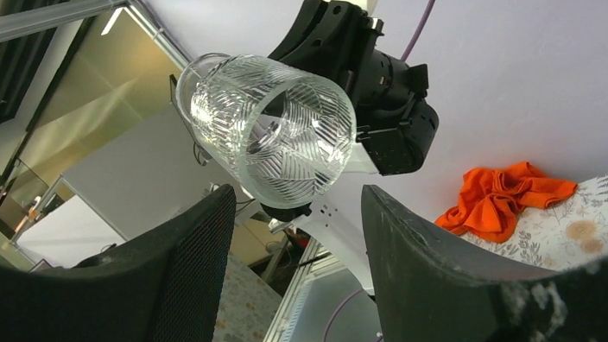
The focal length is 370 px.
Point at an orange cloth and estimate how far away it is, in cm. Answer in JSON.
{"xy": [499, 191], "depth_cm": 75.7}
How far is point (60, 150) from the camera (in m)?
4.234
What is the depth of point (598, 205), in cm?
64.1
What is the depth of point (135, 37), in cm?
317.2
